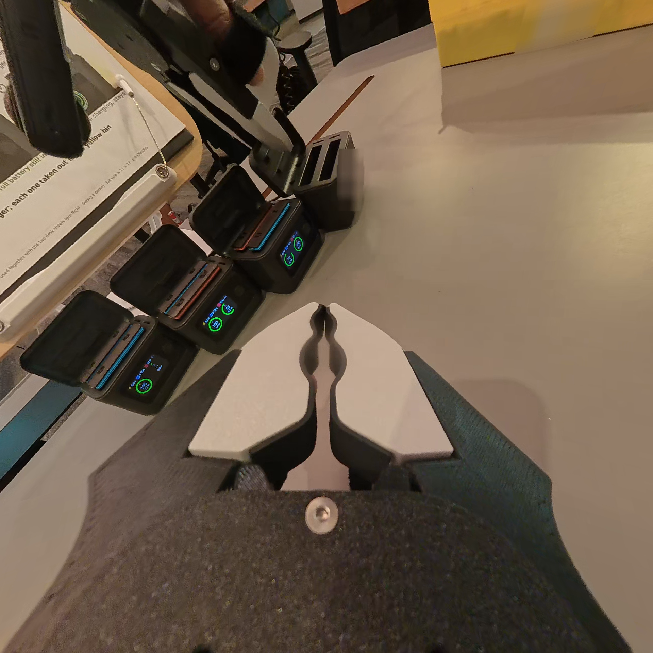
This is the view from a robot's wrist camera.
Query: Give the 3D distance separating the pale smooth counter @ (495,282) and pixel (229,254). In millimetres, please. Tell me briefly.
Result: Estimated: 208 mm.
Query: Please estimate how far pixel (193,27) lies from pixel (524,235). In millimetres, please. Tell me briefly.
Result: Close to 238 mm.
Query: What's the camera's distance to the pale smooth counter @ (495,282)? In millimetres, please. Tell me briefly.
Result: 178 mm.
